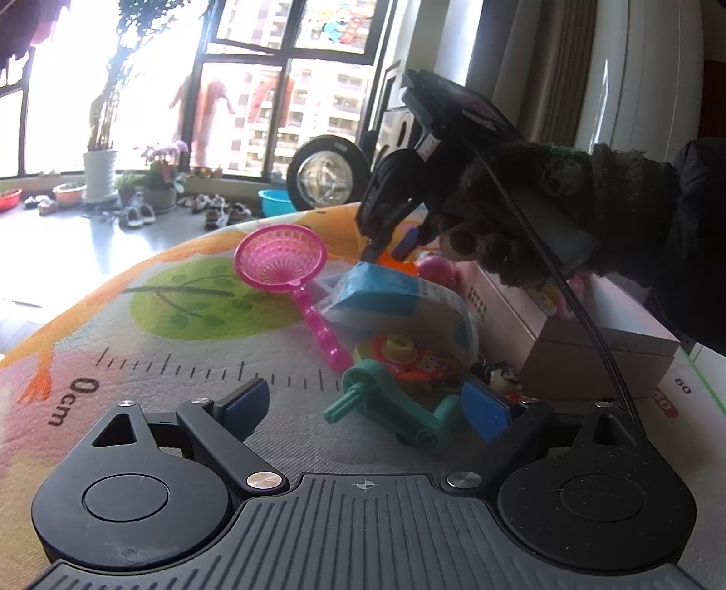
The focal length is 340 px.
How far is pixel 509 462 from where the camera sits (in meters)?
0.06

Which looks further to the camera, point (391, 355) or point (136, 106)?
point (136, 106)

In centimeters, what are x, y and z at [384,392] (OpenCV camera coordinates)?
(1.0, 4.8, 17.1)

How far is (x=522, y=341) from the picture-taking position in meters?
0.21

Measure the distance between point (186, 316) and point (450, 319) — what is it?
190 millimetres

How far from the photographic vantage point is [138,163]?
1.85 meters

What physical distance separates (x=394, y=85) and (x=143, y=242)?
65.87 inches

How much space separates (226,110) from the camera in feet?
7.07

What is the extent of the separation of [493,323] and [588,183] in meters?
0.13

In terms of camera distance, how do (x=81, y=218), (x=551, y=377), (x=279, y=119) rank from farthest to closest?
(x=279, y=119) > (x=81, y=218) > (x=551, y=377)

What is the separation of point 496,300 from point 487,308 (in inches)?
0.53

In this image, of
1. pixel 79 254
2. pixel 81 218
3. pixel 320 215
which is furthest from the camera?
pixel 81 218

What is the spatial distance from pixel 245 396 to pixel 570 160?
0.22 meters

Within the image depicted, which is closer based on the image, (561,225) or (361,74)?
(561,225)

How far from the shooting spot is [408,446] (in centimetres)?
17.1

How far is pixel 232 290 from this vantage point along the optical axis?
276mm

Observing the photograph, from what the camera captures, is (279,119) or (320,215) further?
(279,119)

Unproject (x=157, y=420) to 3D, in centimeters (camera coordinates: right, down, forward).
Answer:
(-5.9, 3.4, 7.8)

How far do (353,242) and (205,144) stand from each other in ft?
8.12

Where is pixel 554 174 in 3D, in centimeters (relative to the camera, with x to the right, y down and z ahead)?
(11.6, -7.6, 17.6)

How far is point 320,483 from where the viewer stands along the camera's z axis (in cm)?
5.7

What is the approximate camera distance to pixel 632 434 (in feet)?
0.21

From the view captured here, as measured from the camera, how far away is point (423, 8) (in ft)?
4.13
